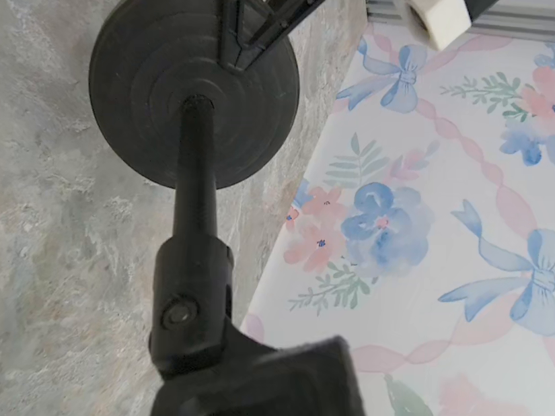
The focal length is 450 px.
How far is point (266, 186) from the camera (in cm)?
61.0
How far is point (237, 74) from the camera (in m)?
0.229
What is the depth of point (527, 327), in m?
0.599
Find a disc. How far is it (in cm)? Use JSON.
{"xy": [154, 64], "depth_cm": 22.3}
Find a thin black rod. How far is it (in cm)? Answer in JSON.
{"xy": [194, 182], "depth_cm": 17.2}
